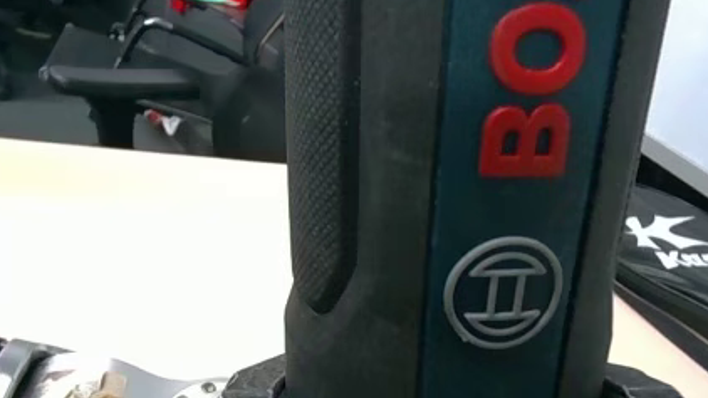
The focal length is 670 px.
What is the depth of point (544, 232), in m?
0.062
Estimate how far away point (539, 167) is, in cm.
6.0
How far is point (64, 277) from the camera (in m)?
0.409
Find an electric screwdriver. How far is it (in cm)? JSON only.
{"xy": [475, 39], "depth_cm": 5.6}
